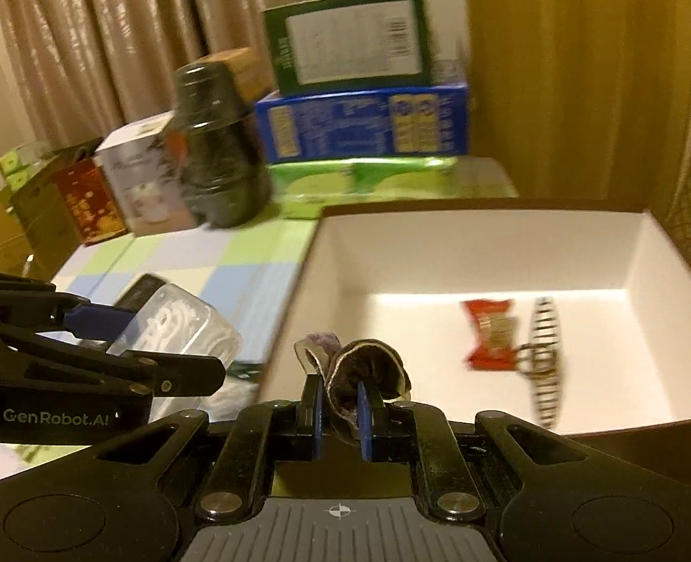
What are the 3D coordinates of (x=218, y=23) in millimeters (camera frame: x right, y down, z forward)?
(-471, -975, 1252)

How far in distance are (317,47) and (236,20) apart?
1158 millimetres

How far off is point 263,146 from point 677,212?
2.582ft

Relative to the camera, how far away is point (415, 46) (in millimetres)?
414

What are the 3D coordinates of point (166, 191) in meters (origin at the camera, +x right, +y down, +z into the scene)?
(-0.290, -0.147, 0.602)

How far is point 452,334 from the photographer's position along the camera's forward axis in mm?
395

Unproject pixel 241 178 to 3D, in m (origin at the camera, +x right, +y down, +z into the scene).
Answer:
(-0.153, -0.152, 0.572)

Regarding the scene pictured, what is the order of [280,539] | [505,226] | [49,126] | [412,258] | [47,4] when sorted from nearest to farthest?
[280,539]
[505,226]
[412,258]
[47,4]
[49,126]

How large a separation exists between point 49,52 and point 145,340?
1992 mm

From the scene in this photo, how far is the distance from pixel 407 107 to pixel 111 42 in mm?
1500

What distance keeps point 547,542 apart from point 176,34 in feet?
5.68

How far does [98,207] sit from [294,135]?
15.54 inches

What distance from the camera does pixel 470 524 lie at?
5.2 centimetres

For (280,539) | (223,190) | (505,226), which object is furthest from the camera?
(223,190)

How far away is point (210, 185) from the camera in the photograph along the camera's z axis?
1.849 feet

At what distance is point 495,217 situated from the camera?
0.37 m

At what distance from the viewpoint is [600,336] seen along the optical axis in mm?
354

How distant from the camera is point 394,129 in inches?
19.11

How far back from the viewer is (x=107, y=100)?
1374 mm

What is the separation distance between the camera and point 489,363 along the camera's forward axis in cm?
35.0

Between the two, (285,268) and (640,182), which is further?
(640,182)

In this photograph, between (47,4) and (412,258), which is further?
(47,4)

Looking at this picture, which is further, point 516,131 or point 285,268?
point 516,131
